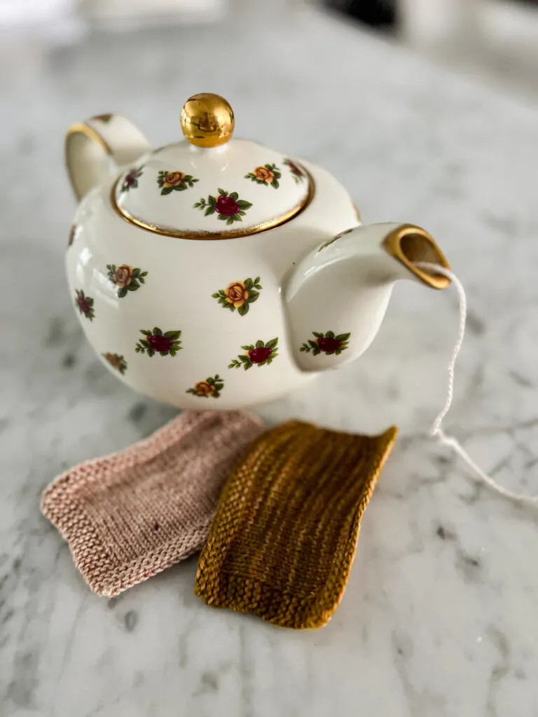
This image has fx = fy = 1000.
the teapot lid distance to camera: 45.8 centimeters
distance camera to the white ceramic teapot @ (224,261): 44.4 centimeters
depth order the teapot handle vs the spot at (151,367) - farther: the teapot handle
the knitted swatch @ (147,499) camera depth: 47.5 centimeters
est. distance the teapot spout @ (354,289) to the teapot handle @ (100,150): 18.2 centimeters
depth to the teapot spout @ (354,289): 43.7 centimeters
